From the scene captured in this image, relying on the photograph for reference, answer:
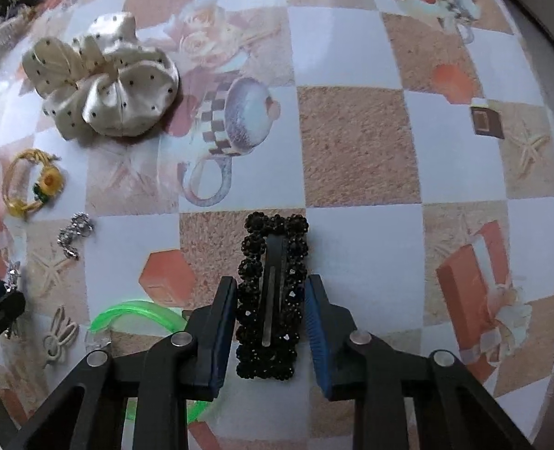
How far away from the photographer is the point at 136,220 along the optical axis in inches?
5.52

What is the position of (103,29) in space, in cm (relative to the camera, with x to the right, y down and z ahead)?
(-9.5, -10.7, 10.6)

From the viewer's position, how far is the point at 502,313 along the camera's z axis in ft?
0.418

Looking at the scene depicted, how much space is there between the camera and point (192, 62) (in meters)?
0.144

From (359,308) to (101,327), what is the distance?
0.467 feet

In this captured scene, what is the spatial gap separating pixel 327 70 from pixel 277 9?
0.193 feet

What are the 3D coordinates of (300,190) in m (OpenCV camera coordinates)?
(0.012, -0.017, 0.138)

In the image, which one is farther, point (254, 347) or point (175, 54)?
point (175, 54)

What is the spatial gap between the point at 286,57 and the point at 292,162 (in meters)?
0.064

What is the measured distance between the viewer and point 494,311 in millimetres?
128

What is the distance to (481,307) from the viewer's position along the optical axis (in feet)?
0.425

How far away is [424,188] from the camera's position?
13.6 cm

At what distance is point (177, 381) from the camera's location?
0.201ft

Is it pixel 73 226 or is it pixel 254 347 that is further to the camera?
pixel 73 226

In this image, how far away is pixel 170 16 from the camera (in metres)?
0.148

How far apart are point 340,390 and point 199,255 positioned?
9.7 centimetres

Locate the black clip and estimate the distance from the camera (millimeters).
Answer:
(273,291), 119 millimeters
